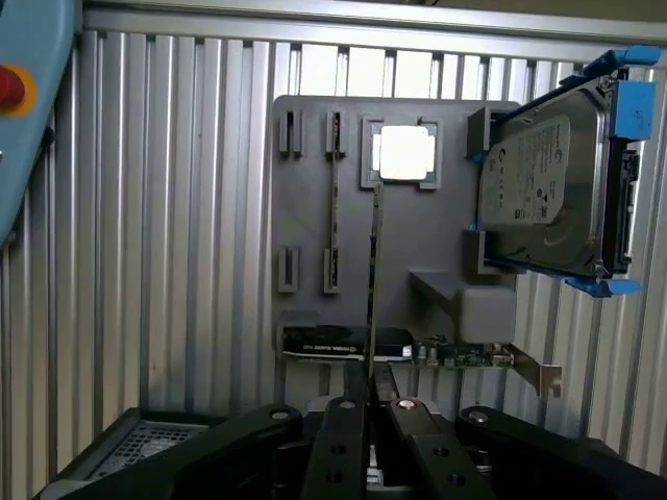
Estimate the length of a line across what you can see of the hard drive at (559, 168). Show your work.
True span ≈ 10.1 cm
Edge pixels: (550, 270), (567, 90)
Span in pixels = sqrt((567 - 550)^2 + (270 - 90)^2) = 181 px
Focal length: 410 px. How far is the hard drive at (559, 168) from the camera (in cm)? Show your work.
Distance from the camera = focal length * true span / span in pixels = 410 * 10.1 / 181 = 22.9 cm
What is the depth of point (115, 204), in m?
0.345
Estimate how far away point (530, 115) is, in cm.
26.2
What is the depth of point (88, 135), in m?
0.340
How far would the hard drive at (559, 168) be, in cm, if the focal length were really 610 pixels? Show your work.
Distance from the camera = focal length * true span / span in pixels = 610 * 10.1 / 181 = 34.0 cm
